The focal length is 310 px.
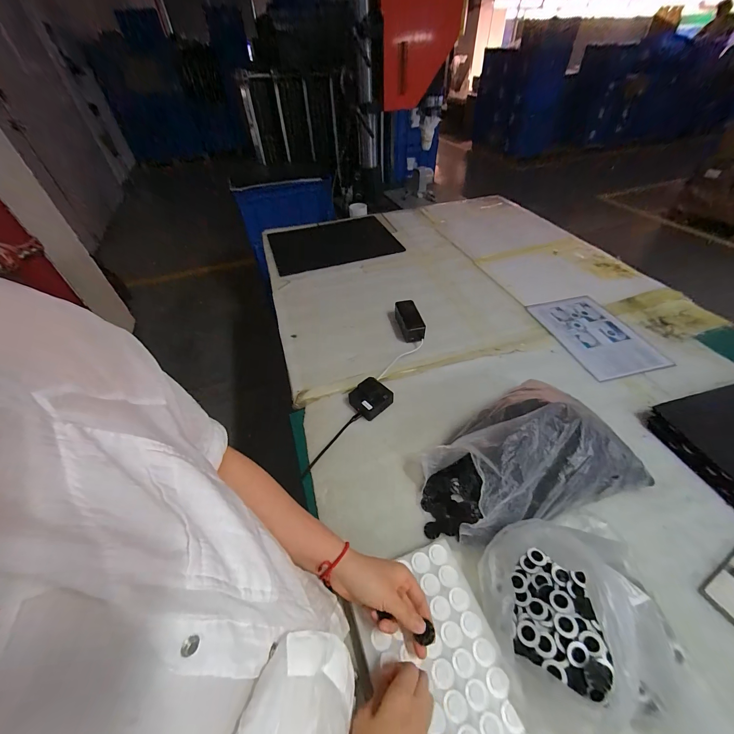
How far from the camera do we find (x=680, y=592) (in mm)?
449

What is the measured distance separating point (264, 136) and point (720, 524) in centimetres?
236.0

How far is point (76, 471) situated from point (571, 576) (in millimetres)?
584

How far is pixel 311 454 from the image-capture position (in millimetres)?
629

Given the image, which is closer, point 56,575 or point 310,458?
point 56,575

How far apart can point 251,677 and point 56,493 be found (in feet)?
0.573

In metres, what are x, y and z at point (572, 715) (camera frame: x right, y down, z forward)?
(0.228, 0.387, 0.348)

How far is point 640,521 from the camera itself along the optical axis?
1.690 feet

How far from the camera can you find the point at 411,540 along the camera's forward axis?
51.0 centimetres

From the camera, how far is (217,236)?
3.615ft

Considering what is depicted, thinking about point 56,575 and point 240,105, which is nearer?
point 56,575

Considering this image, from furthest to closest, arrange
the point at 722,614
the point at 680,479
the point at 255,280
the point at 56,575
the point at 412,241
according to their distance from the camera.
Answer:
the point at 412,241
the point at 255,280
the point at 680,479
the point at 722,614
the point at 56,575

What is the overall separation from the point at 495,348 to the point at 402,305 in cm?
27.4

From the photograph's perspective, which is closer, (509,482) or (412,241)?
(509,482)

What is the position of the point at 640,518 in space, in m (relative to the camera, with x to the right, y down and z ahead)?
(0.452, 0.251, 0.518)

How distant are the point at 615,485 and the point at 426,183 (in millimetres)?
1553

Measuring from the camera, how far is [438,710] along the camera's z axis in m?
0.365

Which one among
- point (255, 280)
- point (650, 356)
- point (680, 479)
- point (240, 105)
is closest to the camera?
point (680, 479)

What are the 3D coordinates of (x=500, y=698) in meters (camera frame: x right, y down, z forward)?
(0.157, 0.390, 0.368)

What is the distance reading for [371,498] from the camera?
569 millimetres

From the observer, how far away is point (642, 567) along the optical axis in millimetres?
470

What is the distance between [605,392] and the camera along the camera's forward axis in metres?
0.709

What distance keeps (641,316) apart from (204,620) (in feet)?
3.782
